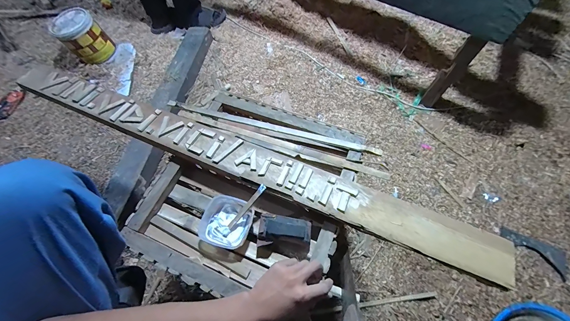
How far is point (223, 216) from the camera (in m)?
0.473
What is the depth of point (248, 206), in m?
0.476
